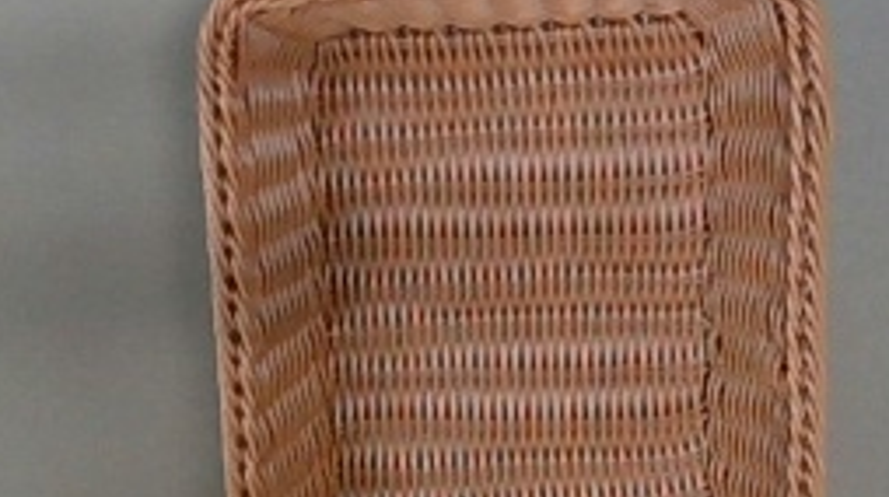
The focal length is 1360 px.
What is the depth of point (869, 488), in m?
0.610
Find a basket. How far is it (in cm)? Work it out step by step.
Position in the image: (516, 190)
Endpoints: (220, 368), (818, 348)
Size in the image = √((818 − 220)² + (368 − 348)²) = 598 px
Physical size ≈ 24.0 cm
Depth = focal length × physical size / size in the image = 1360 × 24.0 / 598 = 54.6 cm
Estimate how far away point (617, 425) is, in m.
0.603
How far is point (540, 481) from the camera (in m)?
0.607
